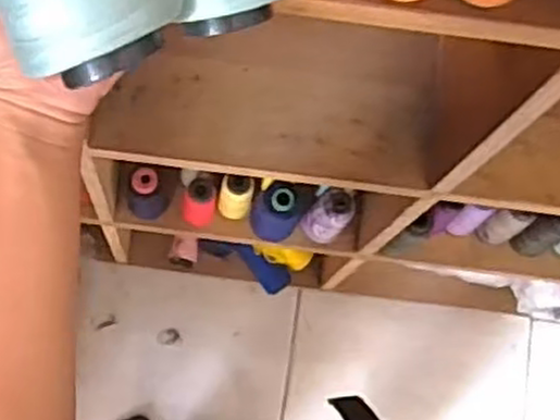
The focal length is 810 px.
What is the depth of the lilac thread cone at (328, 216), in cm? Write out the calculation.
Opposite edges: (347, 190), (312, 243)
True span ~ 8.0 cm
Apparent span = sqrt((347 - 312)**2 + (243 - 190)**2) = 64 px
Distance from the camera = focal length * true span / apparent span = 810 * 8.0 / 64 = 101.2 cm
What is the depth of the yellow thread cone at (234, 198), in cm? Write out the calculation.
Opposite edges: (236, 175), (236, 221)
True span ~ 5.7 cm
Apparent span = 221 - 175 = 46 px
Distance from the camera = focal length * true span / apparent span = 810 * 5.7 / 46 = 100.4 cm
